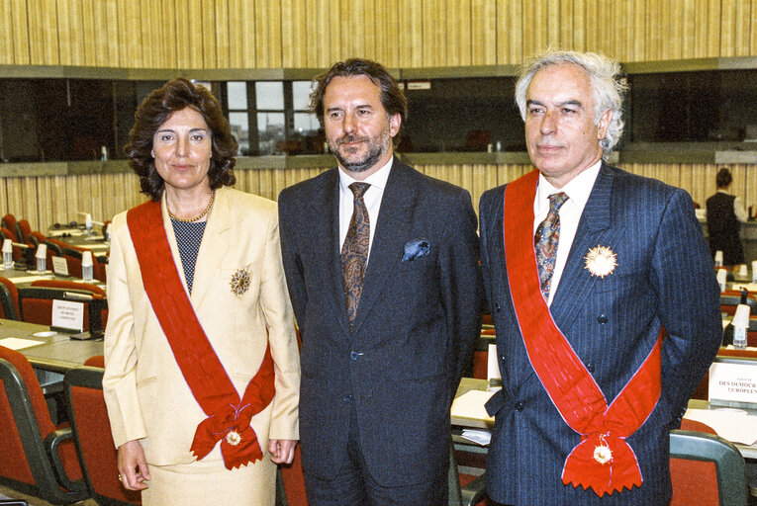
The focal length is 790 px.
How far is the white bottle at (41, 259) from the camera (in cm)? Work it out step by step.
Opposite edges: (41, 243), (40, 272)
Actual size ≈ 28.8 cm
Size in pixels = sqrt((41 - 40)^2 + (272 - 243)^2) = 29 px
Depth = focal length * actual size / size in pixels = 790 * 28.8 / 29 = 784.6 cm
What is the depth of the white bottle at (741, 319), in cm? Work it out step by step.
Opposite edges: (743, 289), (741, 348)
Actual size ≈ 32.8 cm
Size in pixels = sqrt((743 - 741)^2 + (348 - 289)^2) = 59 px
Depth = focal length * actual size / size in pixels = 790 * 32.8 / 59 = 439.2 cm
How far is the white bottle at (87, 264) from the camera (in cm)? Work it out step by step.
Opposite edges: (87, 250), (87, 282)
Actual size ≈ 27.5 cm
Size in pixels = 282 - 250 = 32 px
Depth = focal length * actual size / size in pixels = 790 * 27.5 / 32 = 678.9 cm
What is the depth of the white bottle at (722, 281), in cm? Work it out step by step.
Opposite edges: (723, 267), (720, 291)
Actual size ≈ 19.8 cm
Size in pixels = sqrt((723 - 720)^2 + (291 - 267)^2) = 24 px
Depth = focal length * actual size / size in pixels = 790 * 19.8 / 24 = 651.8 cm
